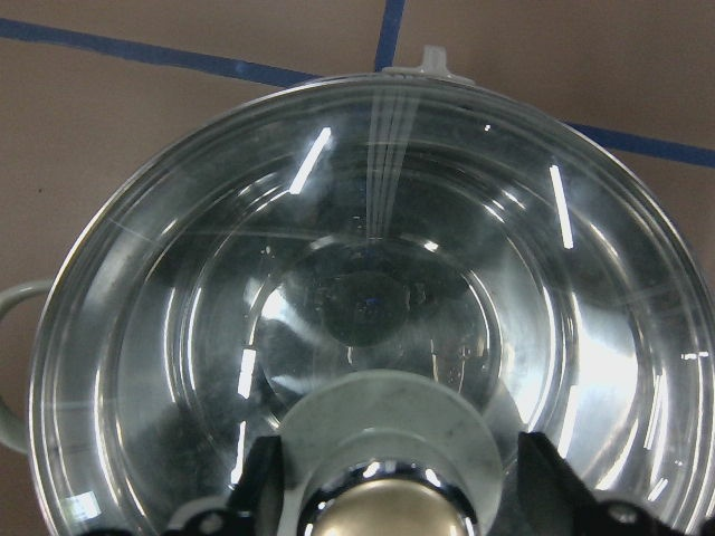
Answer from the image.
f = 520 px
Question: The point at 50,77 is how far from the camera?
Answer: 291mm

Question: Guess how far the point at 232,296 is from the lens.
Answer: 261mm

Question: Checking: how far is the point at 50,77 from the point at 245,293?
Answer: 168mm

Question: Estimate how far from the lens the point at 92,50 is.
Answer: 288mm

